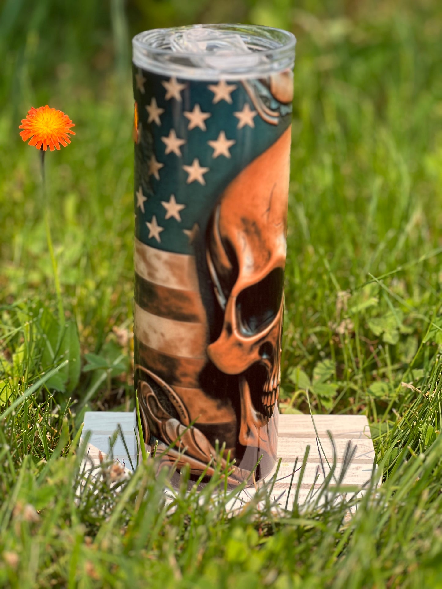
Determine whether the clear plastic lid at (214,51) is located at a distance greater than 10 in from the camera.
Yep
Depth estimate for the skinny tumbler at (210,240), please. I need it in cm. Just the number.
50.2
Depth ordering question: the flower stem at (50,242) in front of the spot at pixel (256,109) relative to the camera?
Nope
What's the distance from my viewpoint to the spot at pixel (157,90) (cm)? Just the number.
48.8
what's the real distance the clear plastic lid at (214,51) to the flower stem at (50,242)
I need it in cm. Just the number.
16.0
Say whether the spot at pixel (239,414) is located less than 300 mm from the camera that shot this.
Nope
